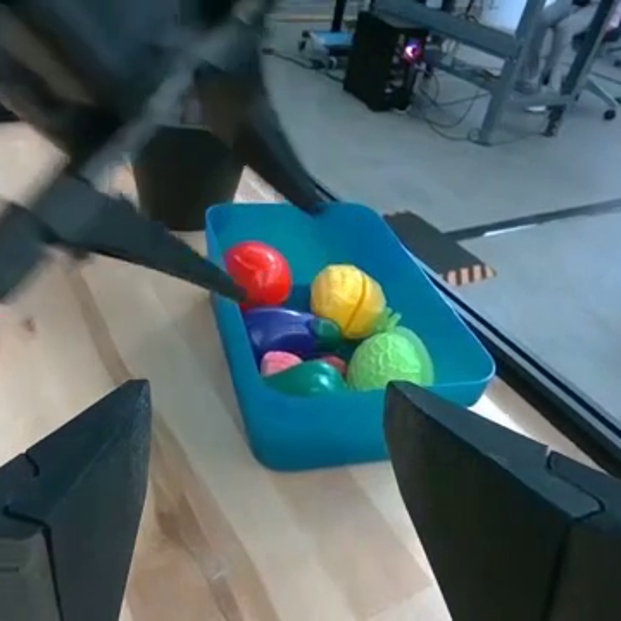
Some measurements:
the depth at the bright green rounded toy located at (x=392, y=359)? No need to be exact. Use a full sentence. From the viewpoint of this photo, the bright green rounded toy located at (x=392, y=359) is 31 cm away.
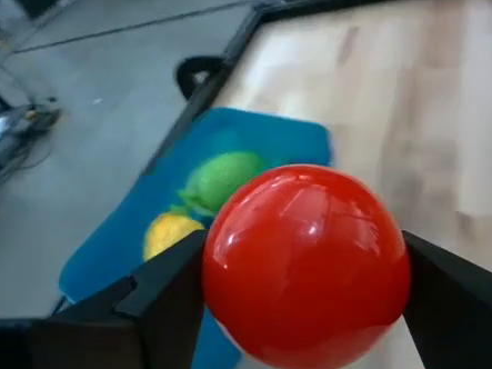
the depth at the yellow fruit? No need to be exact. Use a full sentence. From the viewpoint of this photo, the yellow fruit is 27 cm away.
